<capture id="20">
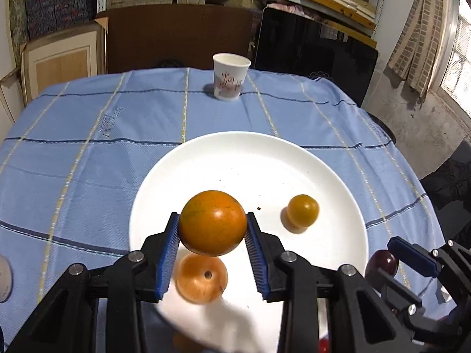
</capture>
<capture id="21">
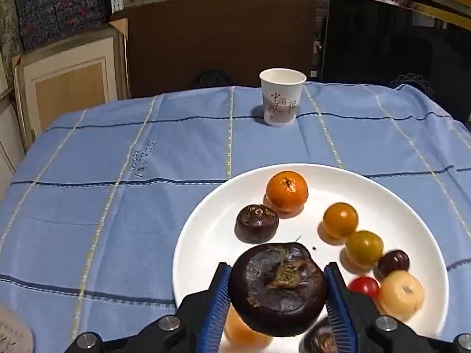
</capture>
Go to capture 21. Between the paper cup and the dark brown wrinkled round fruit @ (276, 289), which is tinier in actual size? The dark brown wrinkled round fruit
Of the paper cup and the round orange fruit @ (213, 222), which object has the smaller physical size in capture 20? The round orange fruit
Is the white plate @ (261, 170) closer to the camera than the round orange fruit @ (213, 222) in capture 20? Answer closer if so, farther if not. Farther
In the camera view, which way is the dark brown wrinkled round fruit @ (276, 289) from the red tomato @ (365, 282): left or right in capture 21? Left
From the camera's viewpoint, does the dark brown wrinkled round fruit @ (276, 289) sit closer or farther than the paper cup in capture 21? Closer
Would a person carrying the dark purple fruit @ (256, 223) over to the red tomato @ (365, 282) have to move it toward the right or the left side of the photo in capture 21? Right
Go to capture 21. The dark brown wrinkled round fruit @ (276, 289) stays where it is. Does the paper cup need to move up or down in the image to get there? Down
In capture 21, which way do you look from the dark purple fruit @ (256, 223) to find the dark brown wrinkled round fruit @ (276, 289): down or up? Down
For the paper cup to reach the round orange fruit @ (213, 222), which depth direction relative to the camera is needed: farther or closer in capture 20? Closer
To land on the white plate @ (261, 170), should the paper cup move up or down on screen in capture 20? Down
